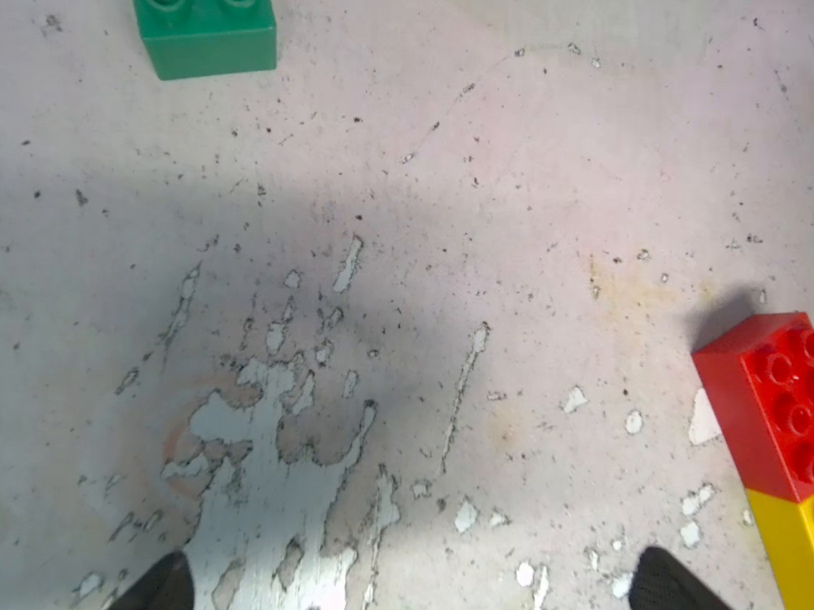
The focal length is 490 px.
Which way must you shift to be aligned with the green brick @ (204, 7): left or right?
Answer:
Pretty sure it's left.
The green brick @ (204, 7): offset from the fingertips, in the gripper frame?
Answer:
Move 5.1 cm to the left, 8.9 cm up and 7.2 cm forward.
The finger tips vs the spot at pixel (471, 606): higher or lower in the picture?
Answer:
The finger tips are higher in the picture.
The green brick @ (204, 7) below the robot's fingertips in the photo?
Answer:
No.
